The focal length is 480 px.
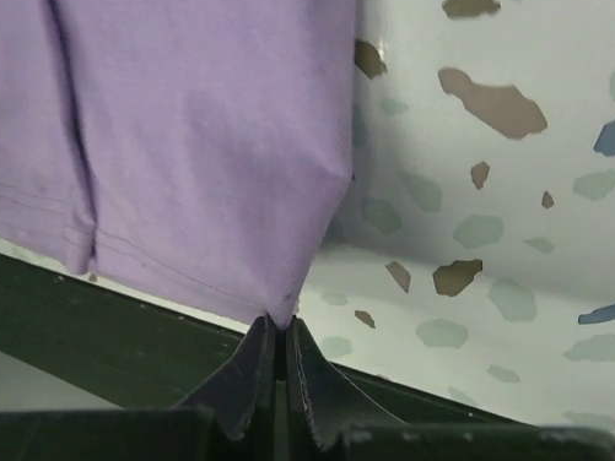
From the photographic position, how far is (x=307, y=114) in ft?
0.478

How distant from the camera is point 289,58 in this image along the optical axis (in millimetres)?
141

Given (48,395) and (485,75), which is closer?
(485,75)

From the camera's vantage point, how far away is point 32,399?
0.410 metres

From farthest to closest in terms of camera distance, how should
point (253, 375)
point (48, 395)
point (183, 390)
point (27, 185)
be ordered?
point (48, 395) → point (183, 390) → point (27, 185) → point (253, 375)

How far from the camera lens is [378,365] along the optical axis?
0.207 meters

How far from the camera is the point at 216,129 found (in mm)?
168

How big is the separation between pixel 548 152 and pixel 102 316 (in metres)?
0.251

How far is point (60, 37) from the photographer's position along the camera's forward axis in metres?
0.187

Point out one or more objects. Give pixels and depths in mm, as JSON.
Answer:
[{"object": "cloth", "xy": [167, 123], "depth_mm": 179}]

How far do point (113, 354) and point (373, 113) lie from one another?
0.237m

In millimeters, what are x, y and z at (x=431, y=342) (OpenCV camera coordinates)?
(48, 44, 188)

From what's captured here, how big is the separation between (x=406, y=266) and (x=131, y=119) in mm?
119

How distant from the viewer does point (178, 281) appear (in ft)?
0.693

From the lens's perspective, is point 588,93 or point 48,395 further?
point 48,395

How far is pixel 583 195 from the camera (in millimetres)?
137

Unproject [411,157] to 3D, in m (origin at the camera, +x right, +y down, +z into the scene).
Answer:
(0.032, -0.022, 0.153)

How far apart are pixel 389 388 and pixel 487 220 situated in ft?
0.311
